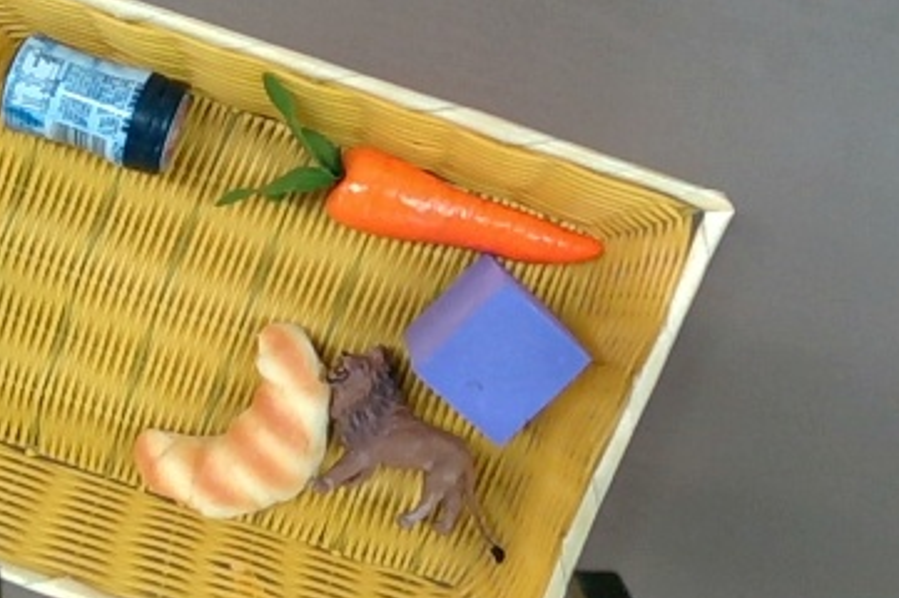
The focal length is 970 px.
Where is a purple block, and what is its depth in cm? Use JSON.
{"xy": [489, 347], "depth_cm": 45.0}
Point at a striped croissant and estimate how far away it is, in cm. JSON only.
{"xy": [250, 467], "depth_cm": 49.3}
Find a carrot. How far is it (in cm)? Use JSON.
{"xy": [384, 198], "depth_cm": 46.6}
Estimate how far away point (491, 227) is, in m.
0.476
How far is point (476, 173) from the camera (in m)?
0.472
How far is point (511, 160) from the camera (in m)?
0.448
